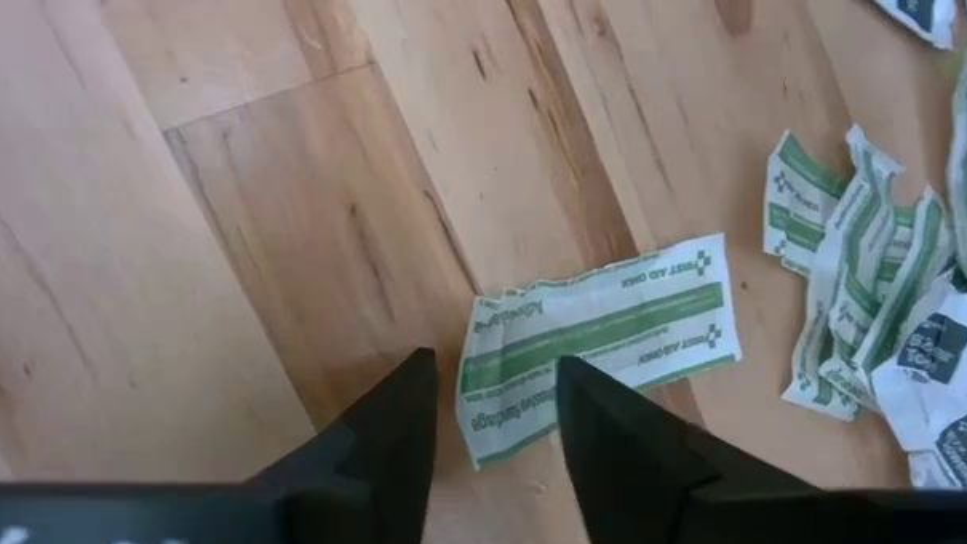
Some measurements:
Operator: If the wrist camera were rolled a half turn about its viewing axis before the shot, which side of the small white packet at (929, 24) would the green-striped strip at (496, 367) appear on, left or right?
a) right b) left
Robot: a) right
Operator: Which edge should a side-to-side scan start from, left or right, if the small white packet at (929, 24) is meant to come ahead of the green-striped strip?
a) right b) left
Robot: a) right
Operator: If you slide a card upward over the picture from the bottom, which of the small white packet at (929, 24) or the green-striped strip disappears later?
a) the green-striped strip b) the small white packet
Robot: b) the small white packet
Operator: Stretching a string straight from the camera to each, which of the green-striped strip or the small white packet at (929, 24) needs more string?
a) the small white packet b) the green-striped strip
Robot: a) the small white packet
Operator: With y measured downward from the top of the image, whose center has the higher y number, the small white packet at (929, 24) or the green-striped strip?
a) the green-striped strip b) the small white packet
Robot: a) the green-striped strip
Operator: A rangefinder aimed at the green-striped strip accidentally measured the small white packet at (929, 24) instead. Is the resulting reading for the green-striped strip too low or too high?
a) too high b) too low
Robot: a) too high
